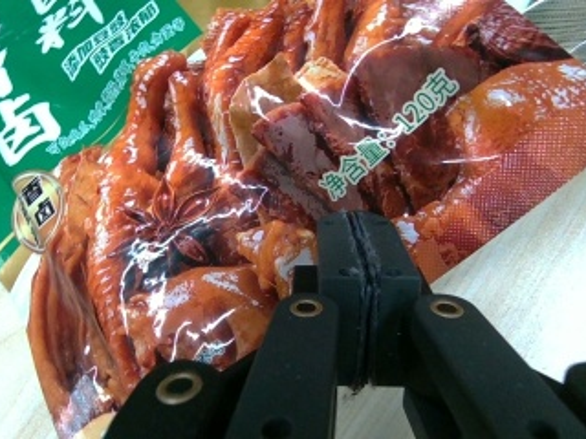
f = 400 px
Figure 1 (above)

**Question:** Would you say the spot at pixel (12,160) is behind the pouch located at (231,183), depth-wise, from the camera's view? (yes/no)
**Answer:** yes

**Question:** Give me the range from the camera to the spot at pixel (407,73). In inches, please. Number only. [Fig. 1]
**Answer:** 3.7

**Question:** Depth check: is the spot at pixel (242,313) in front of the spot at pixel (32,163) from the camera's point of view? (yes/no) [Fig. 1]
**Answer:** yes

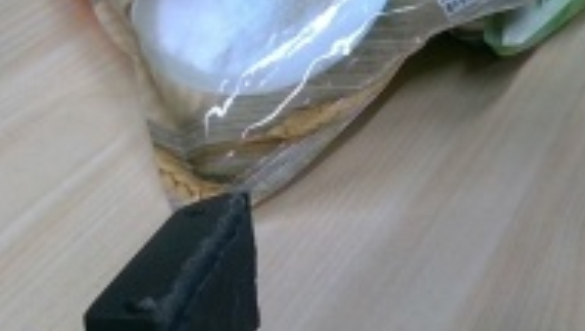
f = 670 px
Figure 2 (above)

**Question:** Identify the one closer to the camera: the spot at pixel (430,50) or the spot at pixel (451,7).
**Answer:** spot at pixel (451,7)

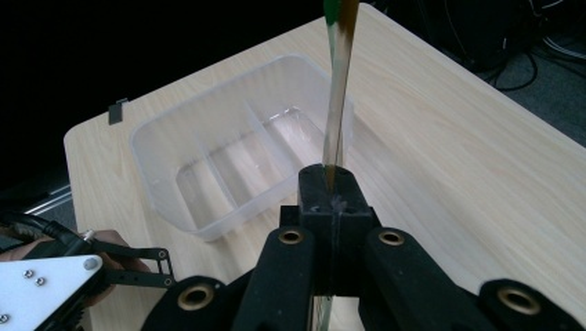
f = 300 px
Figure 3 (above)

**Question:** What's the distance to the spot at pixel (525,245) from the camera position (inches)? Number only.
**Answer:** 12.4

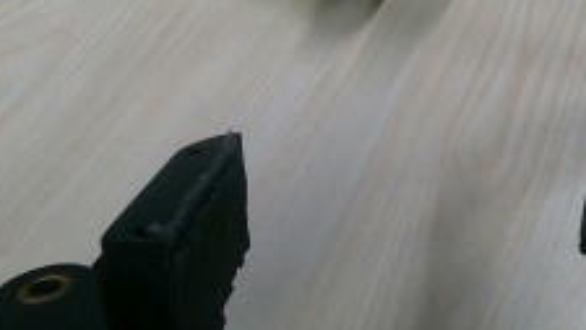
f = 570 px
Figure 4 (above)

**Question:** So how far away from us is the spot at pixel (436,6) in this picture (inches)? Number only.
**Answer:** 8.7

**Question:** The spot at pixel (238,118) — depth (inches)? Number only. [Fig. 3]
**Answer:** 16.4

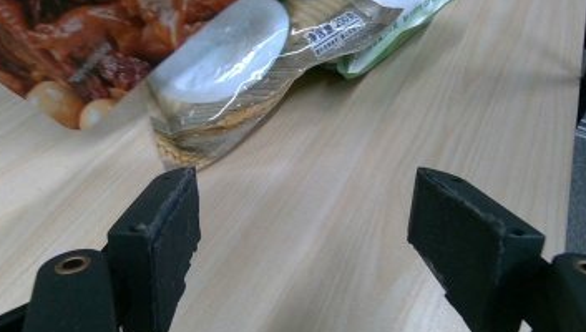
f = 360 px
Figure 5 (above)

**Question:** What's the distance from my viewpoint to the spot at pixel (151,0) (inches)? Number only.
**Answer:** 6.7

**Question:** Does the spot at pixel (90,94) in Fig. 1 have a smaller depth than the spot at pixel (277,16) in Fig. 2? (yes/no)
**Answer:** yes

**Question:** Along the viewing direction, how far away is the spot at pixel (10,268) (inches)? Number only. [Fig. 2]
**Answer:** 7.7

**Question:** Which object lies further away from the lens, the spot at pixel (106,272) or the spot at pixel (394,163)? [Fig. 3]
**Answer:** spot at pixel (394,163)

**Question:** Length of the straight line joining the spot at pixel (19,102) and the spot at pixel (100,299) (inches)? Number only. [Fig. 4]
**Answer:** 6.2

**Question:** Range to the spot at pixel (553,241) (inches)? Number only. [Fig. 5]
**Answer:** 7.1

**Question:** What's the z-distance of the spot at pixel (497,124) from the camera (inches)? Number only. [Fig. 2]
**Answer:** 8.8

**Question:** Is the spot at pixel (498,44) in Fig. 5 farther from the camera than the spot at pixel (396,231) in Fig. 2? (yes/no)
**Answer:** yes

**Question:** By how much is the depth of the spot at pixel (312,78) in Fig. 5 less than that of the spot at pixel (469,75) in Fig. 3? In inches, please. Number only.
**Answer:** 8.6

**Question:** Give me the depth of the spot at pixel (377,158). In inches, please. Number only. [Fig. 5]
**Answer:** 8.1

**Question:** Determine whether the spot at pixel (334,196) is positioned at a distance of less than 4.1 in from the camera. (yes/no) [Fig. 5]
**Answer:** no

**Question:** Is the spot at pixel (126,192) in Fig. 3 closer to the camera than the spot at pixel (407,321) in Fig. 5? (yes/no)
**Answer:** no

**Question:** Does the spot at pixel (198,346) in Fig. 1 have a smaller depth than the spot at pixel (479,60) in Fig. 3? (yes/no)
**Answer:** yes

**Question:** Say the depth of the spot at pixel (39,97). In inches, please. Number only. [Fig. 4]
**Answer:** 8.1

